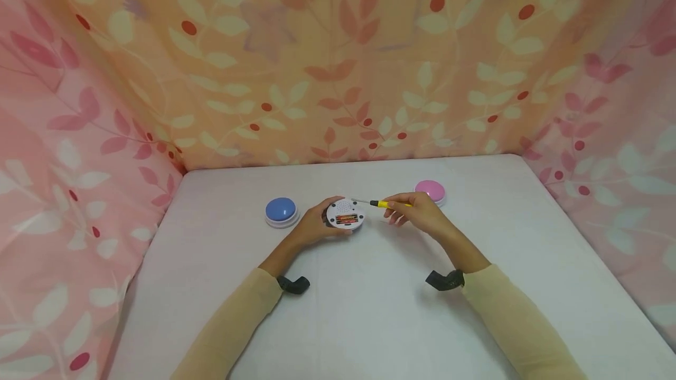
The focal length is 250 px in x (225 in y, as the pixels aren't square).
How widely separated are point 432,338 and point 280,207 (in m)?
0.430

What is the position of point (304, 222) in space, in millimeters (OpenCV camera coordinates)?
(-75, 77, 526)

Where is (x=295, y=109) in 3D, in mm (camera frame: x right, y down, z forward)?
(-103, -212, 589)

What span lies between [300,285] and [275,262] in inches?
2.83

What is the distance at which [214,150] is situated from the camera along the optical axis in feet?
2.262

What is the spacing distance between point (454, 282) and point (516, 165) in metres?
0.512

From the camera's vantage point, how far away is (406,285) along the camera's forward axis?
0.491 metres

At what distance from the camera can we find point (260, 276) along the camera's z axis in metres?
0.460

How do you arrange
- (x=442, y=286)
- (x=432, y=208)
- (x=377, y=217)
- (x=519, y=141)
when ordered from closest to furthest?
(x=442, y=286) → (x=432, y=208) → (x=377, y=217) → (x=519, y=141)

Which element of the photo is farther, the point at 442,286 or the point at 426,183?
the point at 426,183

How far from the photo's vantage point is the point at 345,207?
1.907 feet

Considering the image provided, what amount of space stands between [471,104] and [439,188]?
24.1 centimetres

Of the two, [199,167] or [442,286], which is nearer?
[442,286]

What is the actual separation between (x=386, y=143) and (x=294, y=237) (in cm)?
39.4

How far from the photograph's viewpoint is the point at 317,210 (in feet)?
1.826

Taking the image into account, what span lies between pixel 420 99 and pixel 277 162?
0.440 m

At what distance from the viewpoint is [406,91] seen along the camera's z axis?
0.572 m

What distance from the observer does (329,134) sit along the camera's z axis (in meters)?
0.662

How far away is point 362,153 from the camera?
0.728 metres

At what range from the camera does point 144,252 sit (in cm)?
57.0

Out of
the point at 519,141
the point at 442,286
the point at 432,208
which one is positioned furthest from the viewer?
the point at 519,141

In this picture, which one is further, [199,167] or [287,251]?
[199,167]

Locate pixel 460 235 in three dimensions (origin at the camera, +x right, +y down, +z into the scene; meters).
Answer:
(0.211, 0.089, 0.431)
